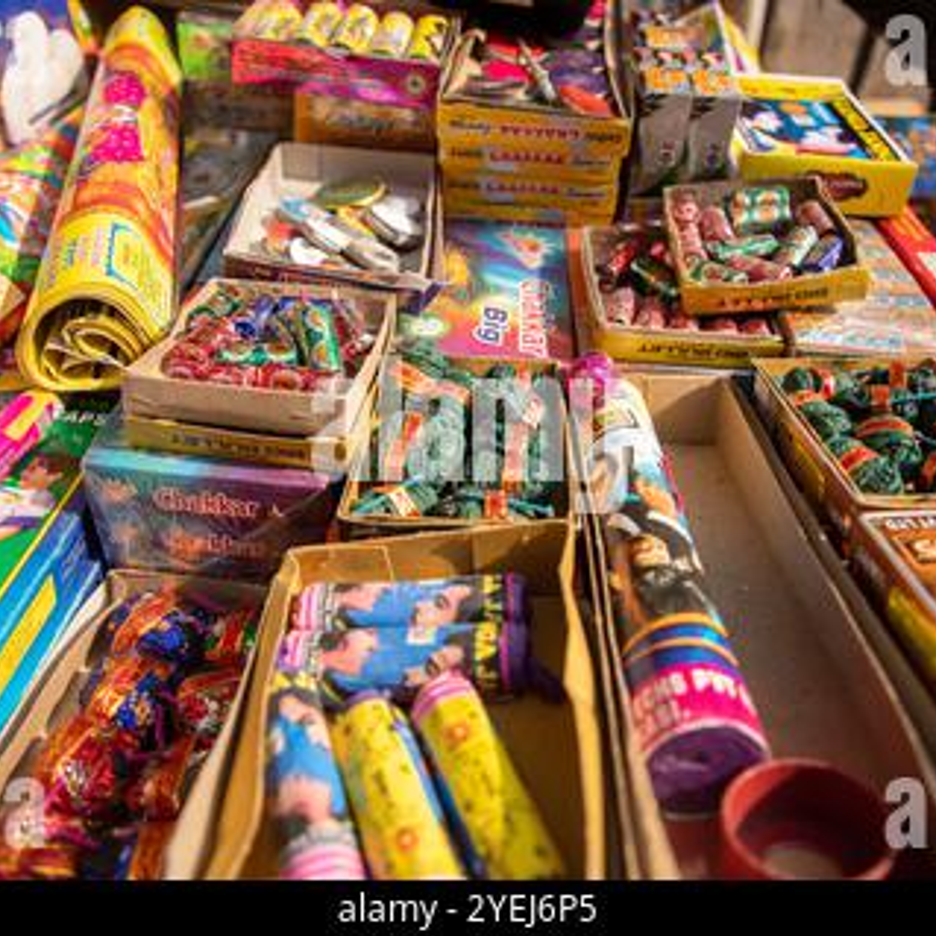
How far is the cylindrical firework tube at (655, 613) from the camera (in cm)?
36.8
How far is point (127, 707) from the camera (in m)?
0.438
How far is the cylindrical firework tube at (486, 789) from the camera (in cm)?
33.1
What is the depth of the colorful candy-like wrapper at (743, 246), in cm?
58.8
